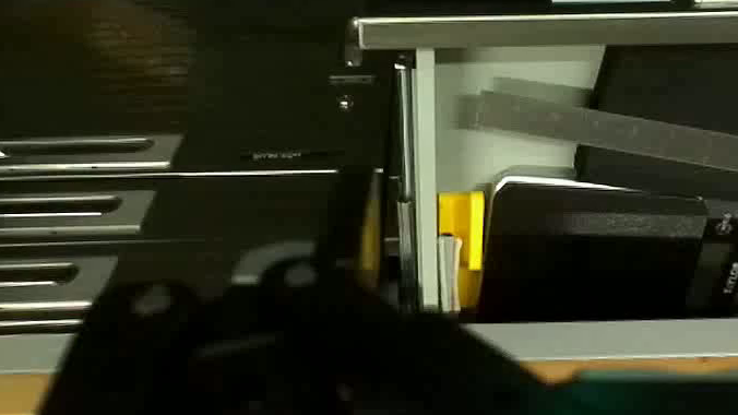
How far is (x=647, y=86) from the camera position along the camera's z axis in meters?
0.490

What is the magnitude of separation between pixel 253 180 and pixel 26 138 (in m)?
0.217

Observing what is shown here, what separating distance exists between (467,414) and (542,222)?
19.05 inches

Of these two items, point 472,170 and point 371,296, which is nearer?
point 371,296

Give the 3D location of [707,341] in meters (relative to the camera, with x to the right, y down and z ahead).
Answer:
(0.227, 0.090, 0.522)

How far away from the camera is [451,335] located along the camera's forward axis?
94 mm

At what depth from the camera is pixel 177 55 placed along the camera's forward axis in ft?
2.861

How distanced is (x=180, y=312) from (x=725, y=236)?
0.521 meters

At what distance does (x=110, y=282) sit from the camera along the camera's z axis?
578 millimetres

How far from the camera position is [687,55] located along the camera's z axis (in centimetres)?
47.8

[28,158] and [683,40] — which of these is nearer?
[683,40]

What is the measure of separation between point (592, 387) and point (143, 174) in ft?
2.084

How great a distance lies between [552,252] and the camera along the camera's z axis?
0.566 m

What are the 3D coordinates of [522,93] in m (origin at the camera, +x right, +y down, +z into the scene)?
(0.100, -0.074, 0.510)

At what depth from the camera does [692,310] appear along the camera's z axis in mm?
584

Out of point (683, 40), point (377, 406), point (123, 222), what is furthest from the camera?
point (123, 222)

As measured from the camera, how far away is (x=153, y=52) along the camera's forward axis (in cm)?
87.7

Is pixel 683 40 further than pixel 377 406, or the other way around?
pixel 683 40

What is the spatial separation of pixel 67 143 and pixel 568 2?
462 millimetres

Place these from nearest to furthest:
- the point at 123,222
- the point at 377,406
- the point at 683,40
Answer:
the point at 377,406, the point at 683,40, the point at 123,222

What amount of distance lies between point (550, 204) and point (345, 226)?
433 mm

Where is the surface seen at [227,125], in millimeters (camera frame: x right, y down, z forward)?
(-129, -77, 751)

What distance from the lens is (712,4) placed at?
1.491 feet
